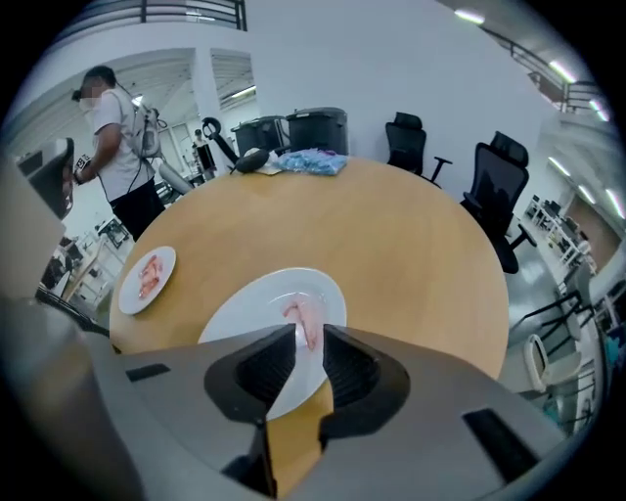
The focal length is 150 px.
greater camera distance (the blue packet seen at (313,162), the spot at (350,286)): The blue packet seen at (313,162).
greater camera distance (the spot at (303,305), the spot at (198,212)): The spot at (198,212).
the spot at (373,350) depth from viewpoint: 6.5 cm.
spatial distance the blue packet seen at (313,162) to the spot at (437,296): 48.4 cm.
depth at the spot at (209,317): 15.1 cm.
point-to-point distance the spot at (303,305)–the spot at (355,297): 6.0 cm.
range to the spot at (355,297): 16.1 cm.
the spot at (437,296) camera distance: 15.0 cm.
